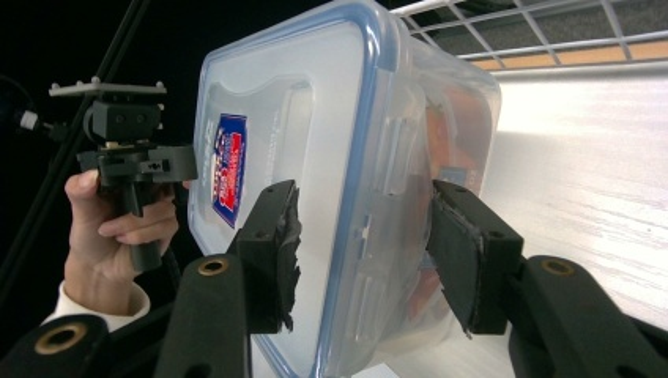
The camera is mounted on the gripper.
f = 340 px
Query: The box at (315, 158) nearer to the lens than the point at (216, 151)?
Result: yes
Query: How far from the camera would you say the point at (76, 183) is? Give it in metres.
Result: The depth is 0.259 m.
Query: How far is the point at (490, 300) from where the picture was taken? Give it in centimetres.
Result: That's 7.4 cm.
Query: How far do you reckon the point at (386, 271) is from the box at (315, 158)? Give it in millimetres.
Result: It comes to 37 mm.
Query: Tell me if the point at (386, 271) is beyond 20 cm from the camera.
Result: no
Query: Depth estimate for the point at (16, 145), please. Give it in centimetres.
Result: Roughly 88.9 cm.
